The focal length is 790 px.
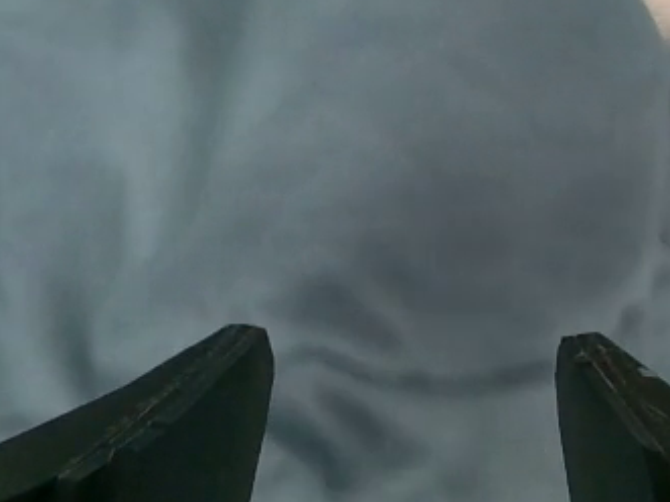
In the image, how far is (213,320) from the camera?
201 mm

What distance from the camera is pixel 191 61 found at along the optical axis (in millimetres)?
176

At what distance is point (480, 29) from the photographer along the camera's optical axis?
0.175 metres

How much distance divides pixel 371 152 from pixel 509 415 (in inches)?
3.20

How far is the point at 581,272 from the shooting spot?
198mm

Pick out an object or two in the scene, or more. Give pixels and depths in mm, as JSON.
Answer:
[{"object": "t-shirt", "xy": [407, 122], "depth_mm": 183}]

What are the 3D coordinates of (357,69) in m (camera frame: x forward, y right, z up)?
(0.178, 0.005, 0.040)

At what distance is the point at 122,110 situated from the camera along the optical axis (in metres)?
0.180

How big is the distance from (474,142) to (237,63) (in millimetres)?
56

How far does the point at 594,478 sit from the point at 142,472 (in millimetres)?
65

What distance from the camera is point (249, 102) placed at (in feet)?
0.592

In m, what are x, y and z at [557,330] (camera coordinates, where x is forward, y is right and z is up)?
(0.204, 0.059, -0.021)

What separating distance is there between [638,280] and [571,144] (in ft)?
0.141

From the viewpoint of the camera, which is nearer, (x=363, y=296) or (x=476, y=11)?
(x=476, y=11)

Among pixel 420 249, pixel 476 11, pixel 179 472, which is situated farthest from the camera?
pixel 420 249

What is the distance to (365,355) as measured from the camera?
7.99 inches

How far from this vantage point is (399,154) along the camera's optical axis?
0.185 metres

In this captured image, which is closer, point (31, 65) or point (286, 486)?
point (31, 65)
